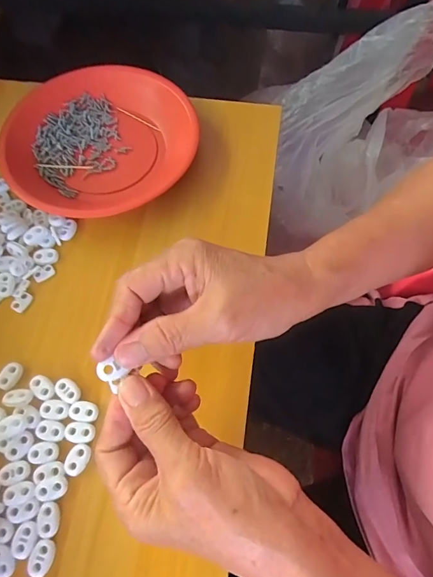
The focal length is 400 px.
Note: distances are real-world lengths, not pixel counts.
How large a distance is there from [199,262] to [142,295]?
3.8cm

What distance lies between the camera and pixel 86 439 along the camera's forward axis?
297 millimetres

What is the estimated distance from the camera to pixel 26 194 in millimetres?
365

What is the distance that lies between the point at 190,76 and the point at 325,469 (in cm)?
117.0

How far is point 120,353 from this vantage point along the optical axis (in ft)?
0.75

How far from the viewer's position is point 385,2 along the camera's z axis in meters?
0.98

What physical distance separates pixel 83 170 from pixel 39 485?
290 millimetres

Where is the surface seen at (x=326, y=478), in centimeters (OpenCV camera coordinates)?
(13.0, 22.4, 46.5)

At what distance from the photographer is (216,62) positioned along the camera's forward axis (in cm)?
116.7

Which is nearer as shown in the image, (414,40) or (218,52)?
(414,40)

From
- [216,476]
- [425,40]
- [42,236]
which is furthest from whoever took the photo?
[425,40]

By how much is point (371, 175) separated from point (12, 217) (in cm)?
46.5

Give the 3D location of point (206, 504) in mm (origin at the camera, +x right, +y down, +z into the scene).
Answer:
(-5, 107, 193)

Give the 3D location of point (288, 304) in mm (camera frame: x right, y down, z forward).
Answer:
(43, 10, 236)

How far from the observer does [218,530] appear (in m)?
0.19

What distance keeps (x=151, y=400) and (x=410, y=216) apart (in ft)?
0.71

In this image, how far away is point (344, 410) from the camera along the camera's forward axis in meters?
0.41

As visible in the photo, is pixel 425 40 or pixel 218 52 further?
pixel 218 52

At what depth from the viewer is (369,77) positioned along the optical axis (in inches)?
19.70

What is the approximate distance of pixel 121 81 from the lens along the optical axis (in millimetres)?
439

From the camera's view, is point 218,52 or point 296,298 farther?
point 218,52

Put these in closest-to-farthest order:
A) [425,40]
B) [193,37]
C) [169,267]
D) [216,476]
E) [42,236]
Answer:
[216,476] < [169,267] < [42,236] < [425,40] < [193,37]

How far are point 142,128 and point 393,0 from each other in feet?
2.72
